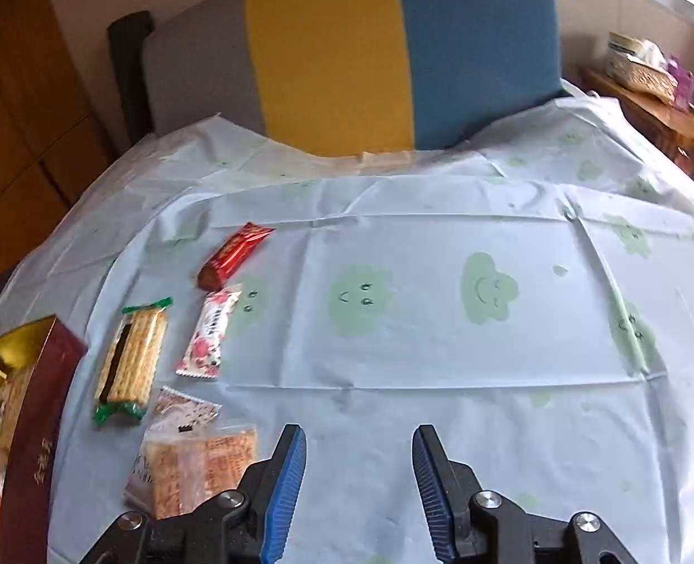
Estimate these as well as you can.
(1) Depth of the spot at 167,521 from the viewer? Measure in cm. Leave out the unit.
Solution: 5.8
(2) In terms of distance from the camera, does the spot at 526,306 exceed the spot at 369,248? Answer yes or no.
Solution: no
(3) Tell me the distance from the camera to the spot at 501,404. Measure in cm. Leave out the unit.
Solution: 18.1
